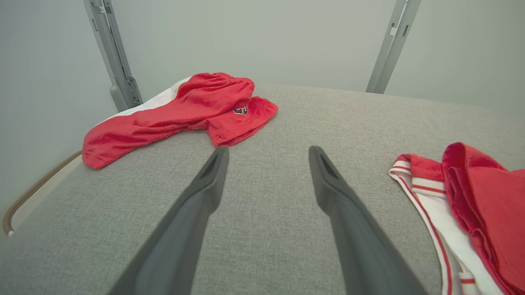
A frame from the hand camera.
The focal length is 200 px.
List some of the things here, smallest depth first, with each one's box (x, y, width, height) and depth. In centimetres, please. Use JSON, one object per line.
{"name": "red and white shirt", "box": [389, 154, 114, 141], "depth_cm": 16.2}
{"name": "red and white shirt", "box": [82, 73, 196, 96], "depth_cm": 30.0}

